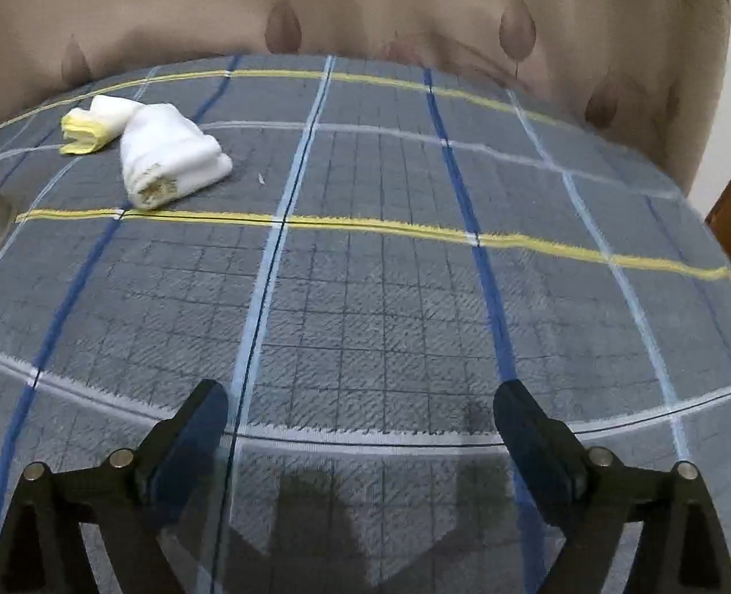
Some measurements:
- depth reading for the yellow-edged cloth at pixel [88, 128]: 20.0 cm.
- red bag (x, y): No red bag visible.
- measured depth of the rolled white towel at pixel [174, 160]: 16.4 cm.
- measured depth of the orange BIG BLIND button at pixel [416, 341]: Not found.
